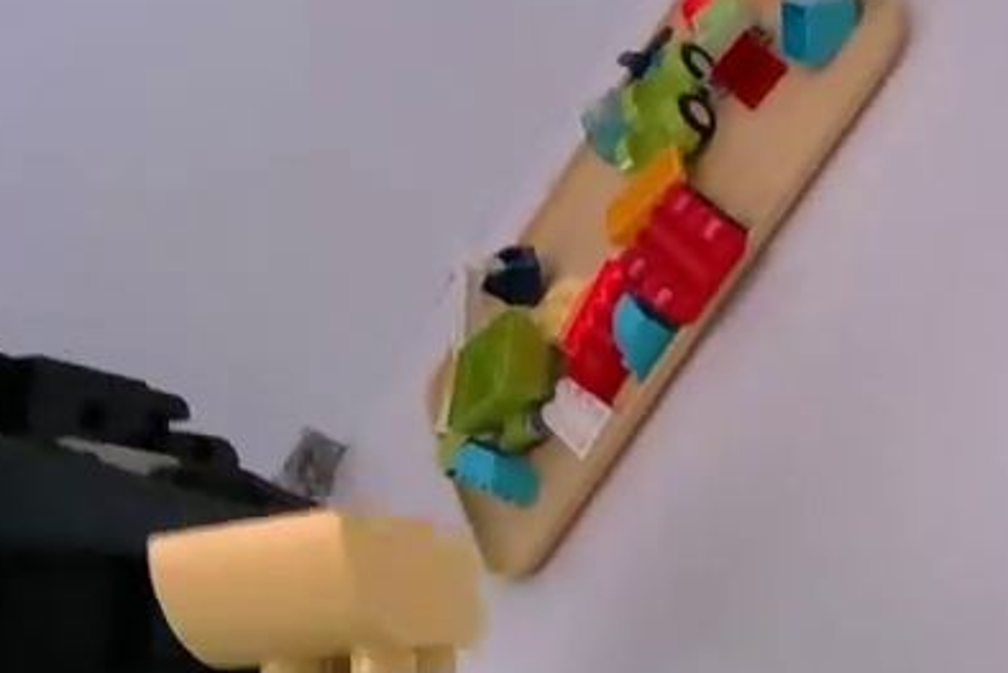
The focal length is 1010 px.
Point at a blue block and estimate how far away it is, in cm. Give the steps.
Position in the image: (817, 21)
Edge pixels: (781, 29), (853, 29)
Size in pixels = 853 − 781 = 72 px
Physical size ≈ 3.8 cm
Distance = focal length × physical size / size in pixels = 1010 × 3.8 / 72 = 53.3 cm
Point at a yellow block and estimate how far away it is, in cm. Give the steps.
Position in the image: (628, 213)
Edge pixels: (608, 237), (678, 152)
Size in pixels = √((678 − 608)² + (237 − 152)²) = 110 px
Physical size ≈ 6.5 cm
Distance = focal length × physical size / size in pixels = 1010 × 6.5 / 110 = 59.7 cm
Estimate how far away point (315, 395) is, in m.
0.883
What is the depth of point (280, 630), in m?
0.147
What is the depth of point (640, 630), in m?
0.469
